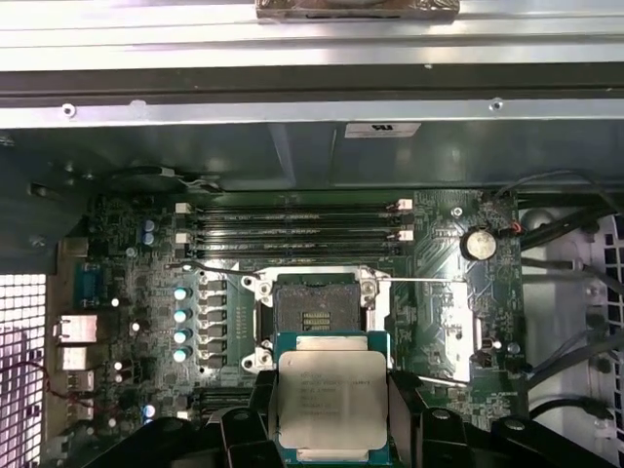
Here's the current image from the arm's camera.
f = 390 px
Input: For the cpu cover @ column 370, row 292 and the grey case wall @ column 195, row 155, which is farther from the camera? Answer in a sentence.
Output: Of the two, the cpu cover @ column 370, row 292 and the grey case wall @ column 195, row 155, the farther is the cpu cover.
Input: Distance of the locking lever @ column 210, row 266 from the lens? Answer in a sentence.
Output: The estimated depth of the locking lever @ column 210, row 266 from the camera is 26.8 cm.
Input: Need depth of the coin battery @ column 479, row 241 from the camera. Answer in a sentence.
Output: The coin battery @ column 479, row 241 is at a depth of 26.3 cm.
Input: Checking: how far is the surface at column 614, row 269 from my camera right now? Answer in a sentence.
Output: Looking through the camera, the surface at column 614, row 269 is about 26.3 cm away.
